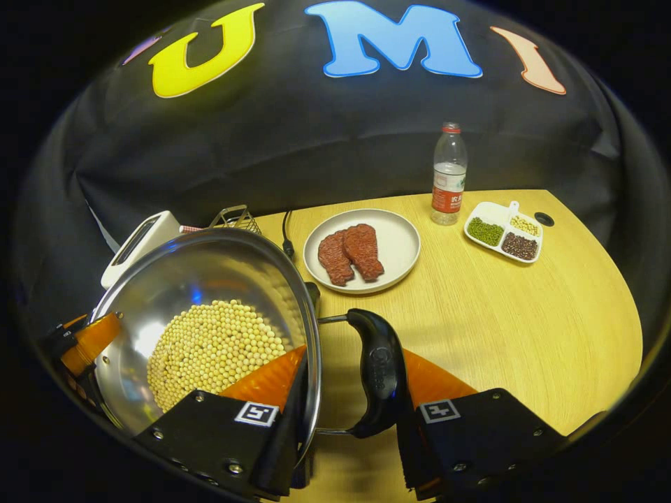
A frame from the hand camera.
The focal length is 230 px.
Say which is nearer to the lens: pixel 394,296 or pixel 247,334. pixel 247,334
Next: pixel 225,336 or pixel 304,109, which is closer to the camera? pixel 225,336
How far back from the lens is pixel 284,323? 166mm
